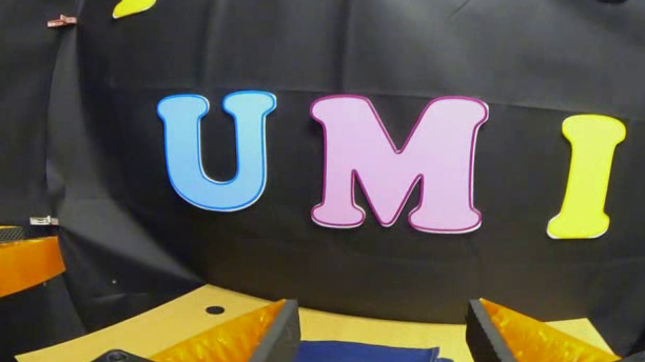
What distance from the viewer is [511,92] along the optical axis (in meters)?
0.591

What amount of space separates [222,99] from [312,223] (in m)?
0.387

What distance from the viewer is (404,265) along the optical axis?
0.717m

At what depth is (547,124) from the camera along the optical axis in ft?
1.878

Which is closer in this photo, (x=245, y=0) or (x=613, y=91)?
(x=613, y=91)

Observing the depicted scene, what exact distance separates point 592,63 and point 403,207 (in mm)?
583

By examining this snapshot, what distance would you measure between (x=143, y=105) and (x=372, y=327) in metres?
0.901

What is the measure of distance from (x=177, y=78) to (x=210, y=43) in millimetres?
132

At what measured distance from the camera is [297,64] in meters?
0.707

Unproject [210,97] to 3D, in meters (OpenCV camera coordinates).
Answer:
(-0.278, -0.221, 0.764)

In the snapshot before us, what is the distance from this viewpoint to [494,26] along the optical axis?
0.594 meters

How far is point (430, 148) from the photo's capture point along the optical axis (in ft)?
2.103

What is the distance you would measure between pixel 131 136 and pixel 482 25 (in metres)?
0.958

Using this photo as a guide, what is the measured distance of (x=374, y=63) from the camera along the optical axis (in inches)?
26.08

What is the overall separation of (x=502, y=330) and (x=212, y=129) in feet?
2.523

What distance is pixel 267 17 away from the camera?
0.719 metres

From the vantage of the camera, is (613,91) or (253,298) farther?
(253,298)

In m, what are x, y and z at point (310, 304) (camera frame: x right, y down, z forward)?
(-0.044, 0.387, 0.875)

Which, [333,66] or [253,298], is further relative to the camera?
[253,298]

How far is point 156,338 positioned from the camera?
625 millimetres

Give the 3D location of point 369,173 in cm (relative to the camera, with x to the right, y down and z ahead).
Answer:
(9.5, -1.8, 68.1)
